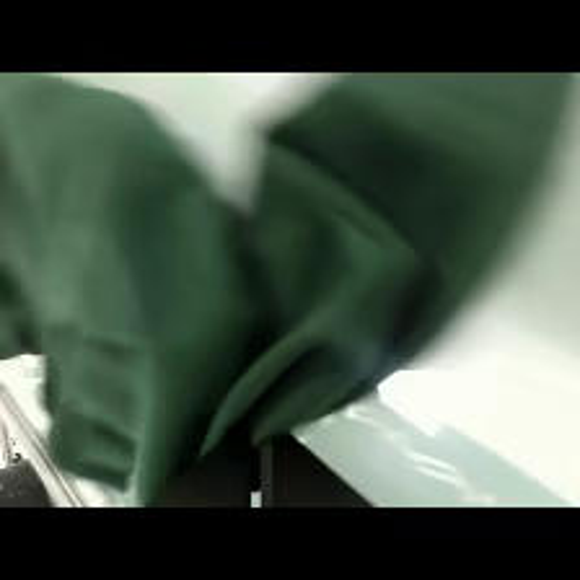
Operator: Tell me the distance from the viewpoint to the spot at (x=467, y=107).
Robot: 14.6 centimetres
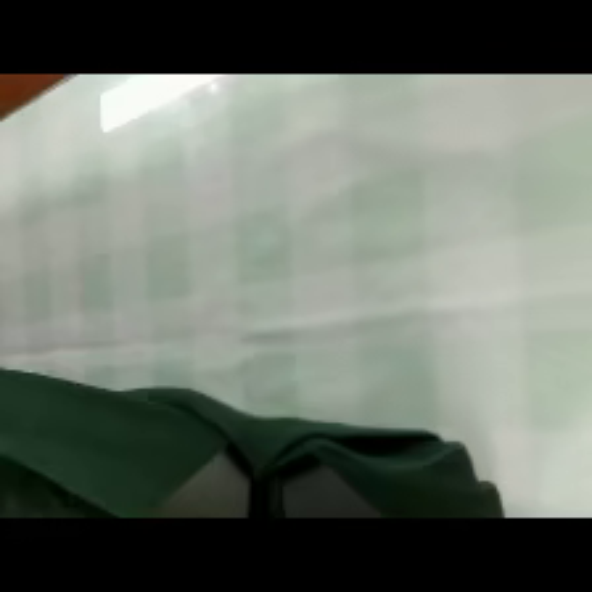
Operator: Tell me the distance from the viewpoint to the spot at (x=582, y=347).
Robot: 23.7 centimetres
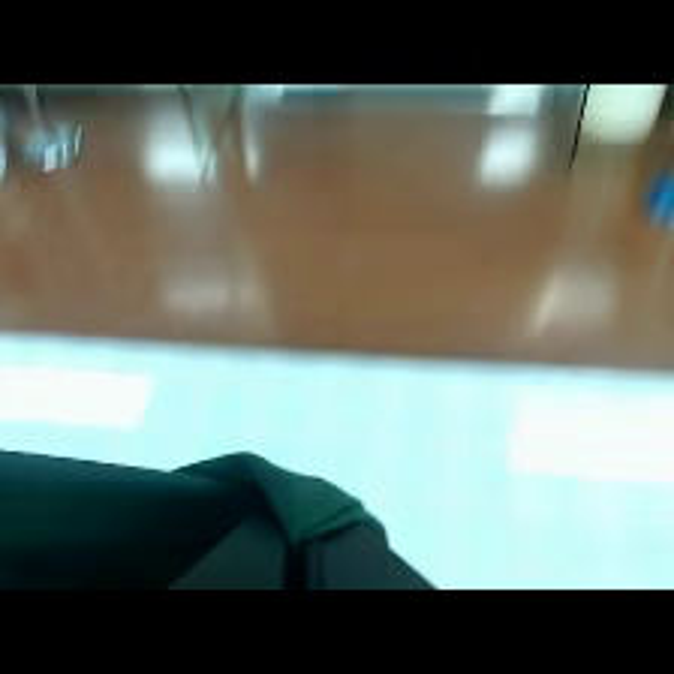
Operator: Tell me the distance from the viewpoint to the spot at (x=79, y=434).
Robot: 84.1 centimetres
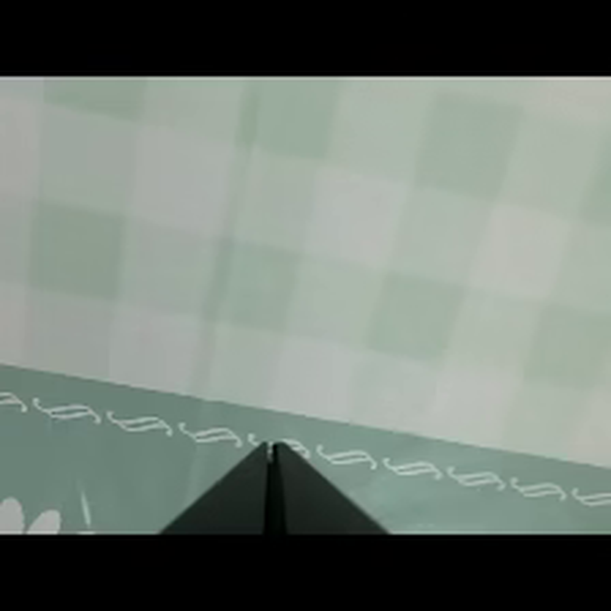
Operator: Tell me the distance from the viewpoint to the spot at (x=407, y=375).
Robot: 31.9 centimetres
